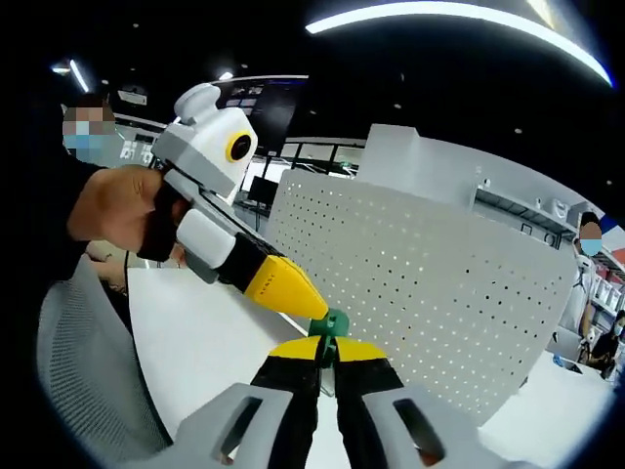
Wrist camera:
The green hook located at 333,323 is how far from the camera?
a) 4.7 inches
b) 8.2 inches
Answer: a
Who's farther from the camera here, the surface at 280,236 or the surface at 373,123?
a) the surface at 280,236
b) the surface at 373,123
Answer: b
Measure the straight-line distance from the surface at 491,180 to the green hook located at 333,323.
a) 324.1 inches
b) 117.5 inches
c) 538.2 inches
d) 195.2 inches
Answer: b
I want to know how far the surface at 491,180 is from the camera.
a) 125.8 inches
b) 77.0 inches
c) 205.6 inches
d) 336.0 inches
Answer: b
